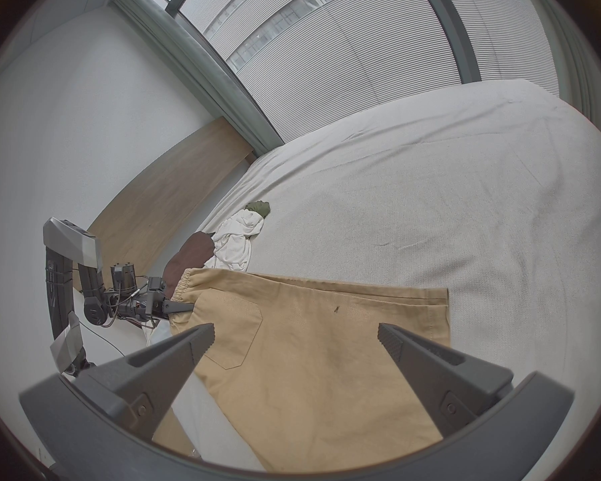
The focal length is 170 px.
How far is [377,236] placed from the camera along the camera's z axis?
10.51 inches

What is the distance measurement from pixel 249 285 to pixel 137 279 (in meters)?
0.842

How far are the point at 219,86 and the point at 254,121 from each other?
1.220 feet

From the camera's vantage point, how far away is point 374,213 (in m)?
0.300

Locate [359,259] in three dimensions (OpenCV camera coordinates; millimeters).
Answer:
(91, 29, 261)

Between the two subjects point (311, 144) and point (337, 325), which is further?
point (311, 144)

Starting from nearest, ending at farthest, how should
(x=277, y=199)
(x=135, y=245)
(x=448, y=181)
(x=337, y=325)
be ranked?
(x=337, y=325) → (x=448, y=181) → (x=277, y=199) → (x=135, y=245)

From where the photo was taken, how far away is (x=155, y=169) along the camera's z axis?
2.542 feet

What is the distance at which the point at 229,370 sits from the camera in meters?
0.220

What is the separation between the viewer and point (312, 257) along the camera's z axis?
32.1 centimetres

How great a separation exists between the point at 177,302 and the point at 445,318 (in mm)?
435

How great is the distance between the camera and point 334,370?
17.6 centimetres

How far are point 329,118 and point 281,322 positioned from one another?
1254 mm

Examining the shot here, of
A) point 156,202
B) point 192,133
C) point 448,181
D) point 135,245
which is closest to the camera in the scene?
point 448,181

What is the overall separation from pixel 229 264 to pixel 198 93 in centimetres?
143.6

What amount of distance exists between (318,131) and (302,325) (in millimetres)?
1052

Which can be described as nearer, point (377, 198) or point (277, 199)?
point (377, 198)

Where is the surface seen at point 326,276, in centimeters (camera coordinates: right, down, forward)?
(4.2, 5.8, 27.6)

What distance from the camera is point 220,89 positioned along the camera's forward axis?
2.974 ft

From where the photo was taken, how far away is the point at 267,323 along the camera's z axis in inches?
10.21

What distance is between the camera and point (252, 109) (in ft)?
3.412

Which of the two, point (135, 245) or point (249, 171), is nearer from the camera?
point (135, 245)

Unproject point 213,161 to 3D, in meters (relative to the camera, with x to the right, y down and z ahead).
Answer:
(-0.602, -0.550, 1.060)
